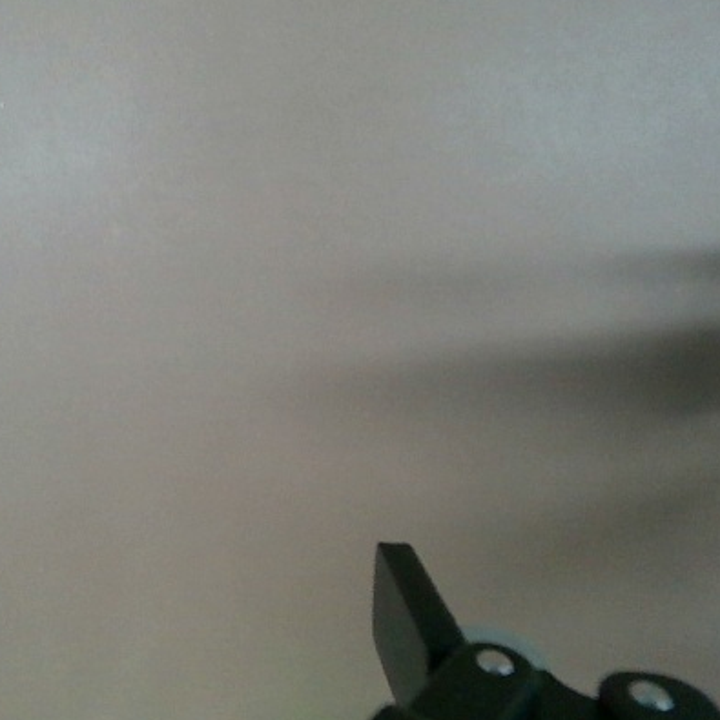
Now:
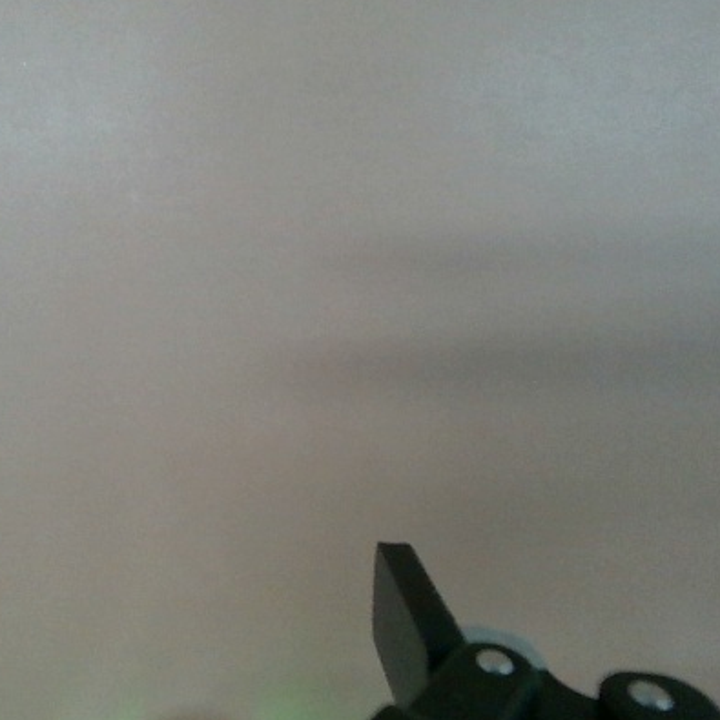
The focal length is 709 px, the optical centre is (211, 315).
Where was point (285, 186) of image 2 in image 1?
[267, 215]
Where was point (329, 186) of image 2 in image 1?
[311, 213]
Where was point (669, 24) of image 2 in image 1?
[643, 37]
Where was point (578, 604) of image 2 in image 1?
[591, 630]
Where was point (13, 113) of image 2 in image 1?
out of view
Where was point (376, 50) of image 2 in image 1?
[352, 75]
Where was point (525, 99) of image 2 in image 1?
[504, 117]
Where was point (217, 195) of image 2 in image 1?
[200, 227]
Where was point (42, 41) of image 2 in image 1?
[19, 80]
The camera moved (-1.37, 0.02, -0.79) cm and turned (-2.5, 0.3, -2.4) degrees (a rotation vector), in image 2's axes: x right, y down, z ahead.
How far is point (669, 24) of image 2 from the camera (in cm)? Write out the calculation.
In image 1: (643, 37)
Lens distortion: small
Corrected for the turn = (643, 37) rotated by (2.5, -0.3, 2.4) degrees = (658, 20)
Shift in x = 658 - 669 = -11 px
Pixels from centre = 658 - 211 = 447 px
Depth = (focal length * move right - pixels from centre * move ahead) / shift = (709 * (-1.37) - 447 * (-0.79)) / (-11) = (-971.33 - (-353.13)) / (-11) = -618.2 / (-11) = 56.2 cm
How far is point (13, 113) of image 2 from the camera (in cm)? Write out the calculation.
In image 1: out of view, so can't triangulate
Estimated depth: about 58.1 cm
